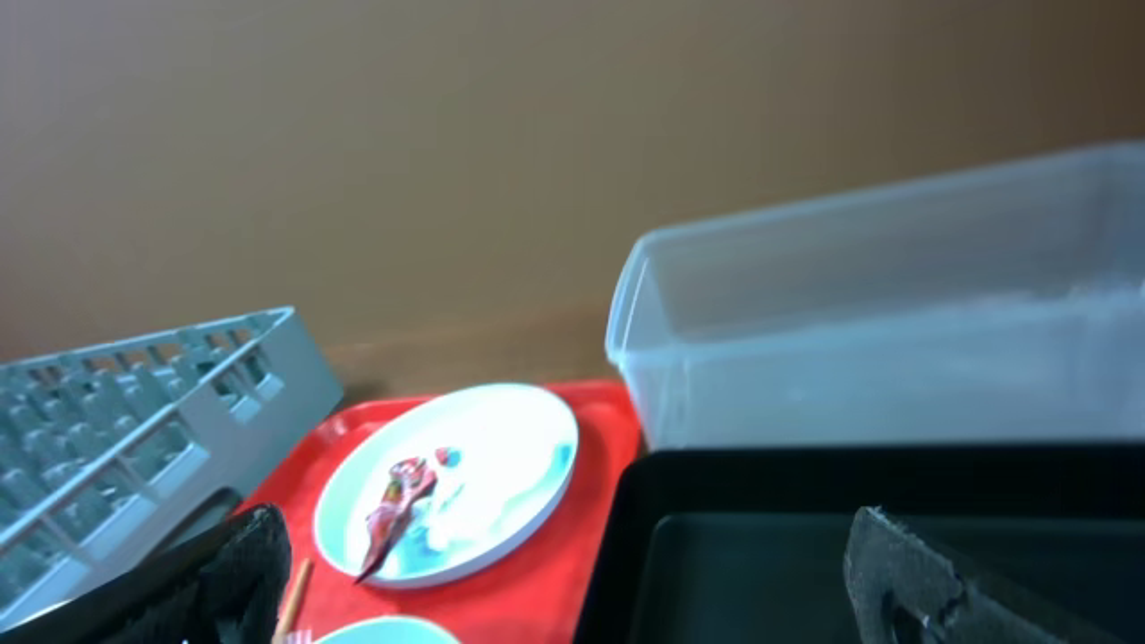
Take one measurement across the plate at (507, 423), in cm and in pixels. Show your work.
Physical span ~ 18.0 cm
Opposite edges: (319, 552), (575, 424)
Apparent span = sqrt((575 - 319)**2 + (552 - 424)**2) = 286 px
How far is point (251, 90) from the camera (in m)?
0.580
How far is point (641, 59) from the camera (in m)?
0.519
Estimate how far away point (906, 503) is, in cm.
28.7
